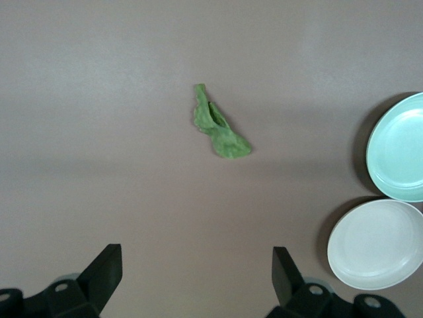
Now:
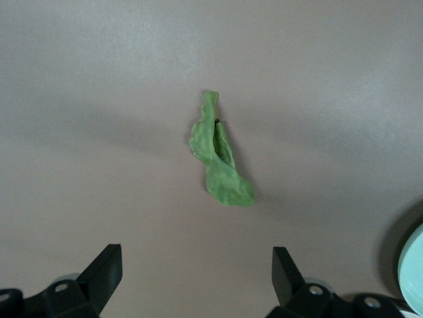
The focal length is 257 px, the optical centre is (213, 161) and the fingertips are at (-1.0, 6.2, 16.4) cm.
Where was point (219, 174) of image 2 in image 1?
[220, 136]
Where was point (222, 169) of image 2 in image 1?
[221, 132]
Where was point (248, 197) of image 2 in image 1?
[244, 147]
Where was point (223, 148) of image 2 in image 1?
[218, 119]
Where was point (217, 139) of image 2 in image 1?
[212, 113]
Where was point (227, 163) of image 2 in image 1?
[224, 127]
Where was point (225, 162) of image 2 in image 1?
[222, 126]
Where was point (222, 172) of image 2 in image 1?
[222, 134]
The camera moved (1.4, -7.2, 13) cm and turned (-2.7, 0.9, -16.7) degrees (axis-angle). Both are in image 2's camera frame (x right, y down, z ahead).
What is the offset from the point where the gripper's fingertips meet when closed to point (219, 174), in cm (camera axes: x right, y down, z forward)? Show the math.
In image 1: (220, 136)
Lens distortion: small
Without the rotation = (220, 136) rotated by (2.7, -0.9, 16.7) degrees = (225, 126)
Parallax in y = 126 − 174 = -48 px
Pixels from centre = 126 − 161 = -35 px
Depth = (focal length × move down − pixels from centre × move ahead) / parallax = (257 × (-7.2) − (-35) × 13) / (-48) = (-1850.4 − (-455)) / (-48) = -1395.4 / (-48) = 29.1 cm
Right of the camera = (x − centre x) × depth / focal length = (219 − 213) × 29.1 / 257 = 0.7 cm
Down from the camera = (y − centre y) × depth / focal length = (174 − 161) × 29.1 / 257 = 1.5 cm
Offset = (right, down, depth) − fingertips = (0.7, 1.5, 29.1) − (-1.0, 6.2, 16.4) = (1.7, -4.7, 12.7) cm
Between the fingers? no
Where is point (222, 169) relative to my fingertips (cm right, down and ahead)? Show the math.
In image 1: (221, 132)
Lens distortion: small
Without the rotation = (221, 132) rotated by (2.7, -0.9, 16.7) degrees = (227, 123)
Parallax in y = 123 − 169 = -46 px
Pixels from centre = 123 − 161 = -38 px
Depth = (focal length × move down − pixels from centre × move ahead) / parallax = (257 × (-7.2) − (-38) × 13) / (-46) = (-1850.4 − (-494)) / (-46) = -1356.4 / (-46) = 29.5 cm
Right of the camera = (x − centre x) × depth / focal length = (222 − 213) × 29.5 / 257 = 1.0 cm
Down from the camera = (y − centre y) × depth / focal length = (169 − 161) × 29.5 / 257 = 0.9 cm
Offset = (right, down, depth) − fingertips = (1.0, 0.9, 29.5) − (-1.0, 6.2, 16.4) = (2.0, -5.3, 13.1) cm
Between the fingers? no
